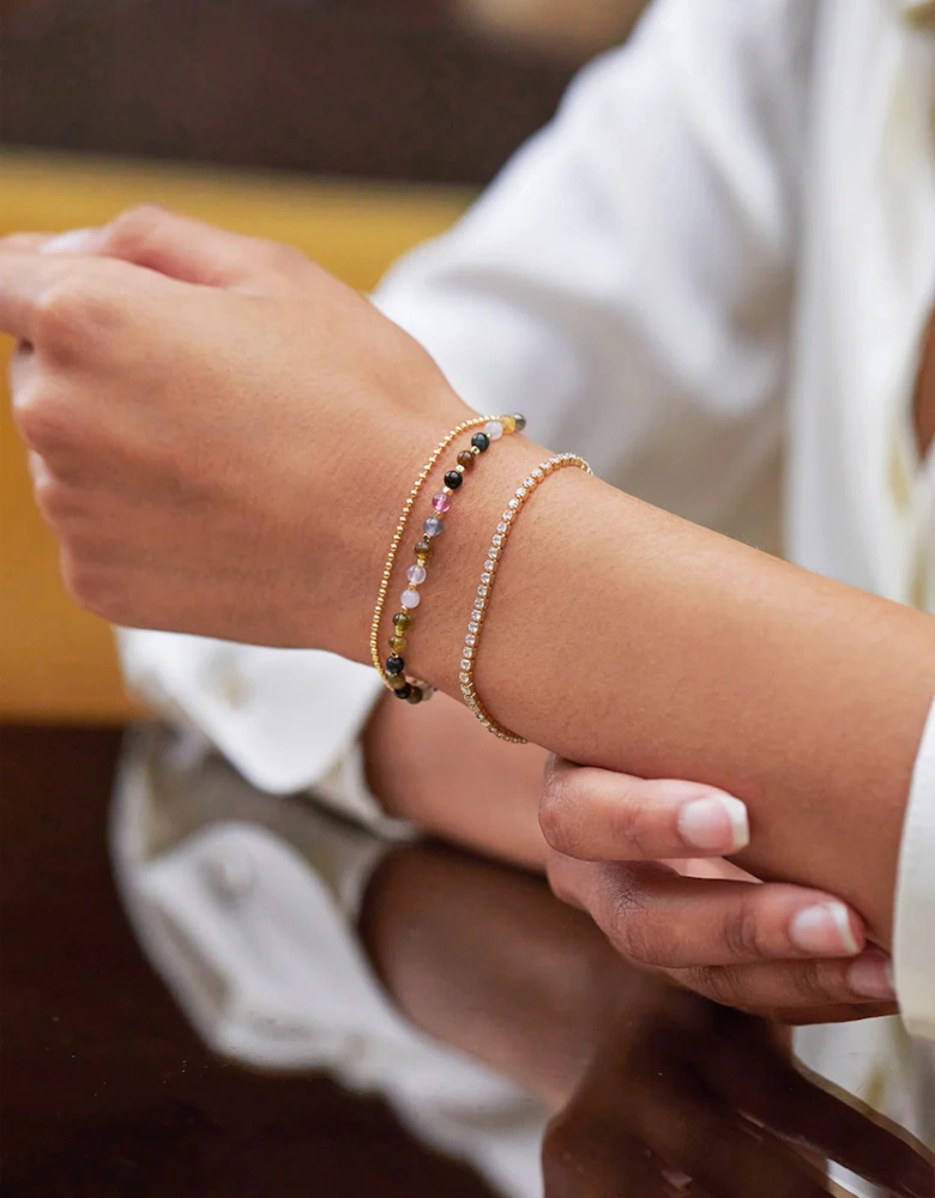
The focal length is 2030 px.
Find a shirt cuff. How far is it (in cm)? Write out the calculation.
Pixel: (266, 711)
Endpoints: (118, 634), (403, 826)
Apparent span = √((403 − 118)² + (826 − 634)²) = 344 px
Real span ≈ 8.2 cm
Depth = focal length × real span / apparent span = 2030 × 8.2 / 344 = 48.4 cm
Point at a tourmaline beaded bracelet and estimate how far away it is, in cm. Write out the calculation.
Pixel: (426, 545)
Endpoints: (382, 677), (481, 416)
Apparent span = √((481 − 382)² + (677 − 416)²) = 279 px
Real span ≈ 5.1 cm
Depth = focal length × real span / apparent span = 2030 × 5.1 / 279 = 37.1 cm
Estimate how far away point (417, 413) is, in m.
0.377
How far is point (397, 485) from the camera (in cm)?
36.8
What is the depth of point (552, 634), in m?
0.352
